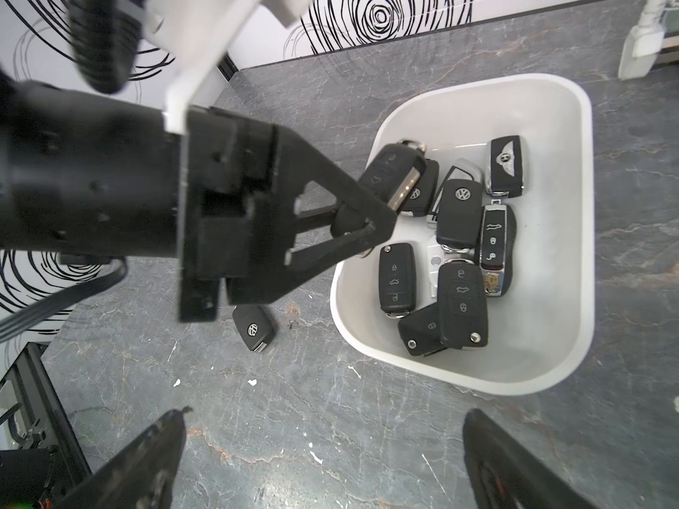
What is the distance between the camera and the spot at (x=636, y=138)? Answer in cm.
About 25.8 centimeters

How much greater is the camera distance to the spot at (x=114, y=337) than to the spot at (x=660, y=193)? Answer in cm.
About 20.1 centimeters

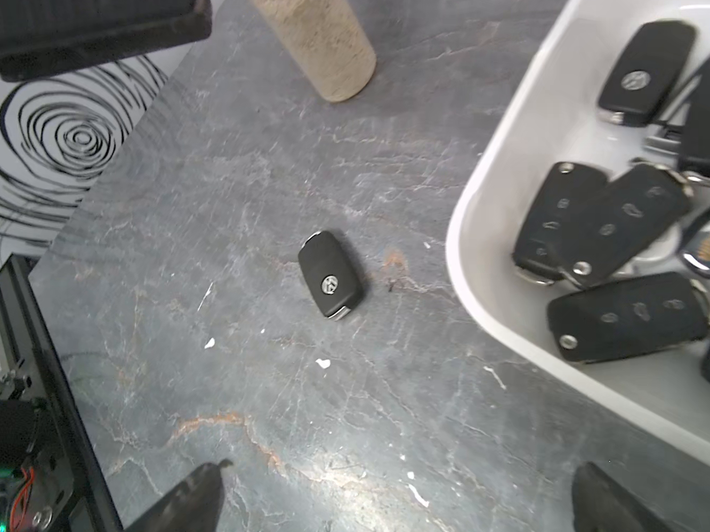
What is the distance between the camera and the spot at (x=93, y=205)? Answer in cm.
About 51.7 centimeters

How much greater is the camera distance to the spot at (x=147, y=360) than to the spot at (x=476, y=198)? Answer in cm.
About 18.2 centimeters

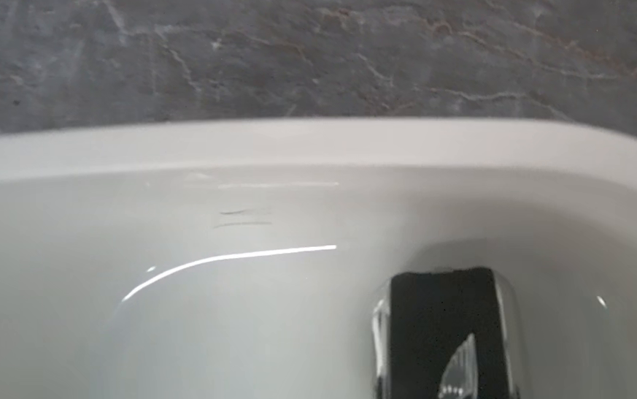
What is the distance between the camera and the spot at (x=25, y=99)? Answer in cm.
About 15.5 centimeters

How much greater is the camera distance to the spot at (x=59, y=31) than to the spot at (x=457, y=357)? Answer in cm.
About 5.1 centimeters

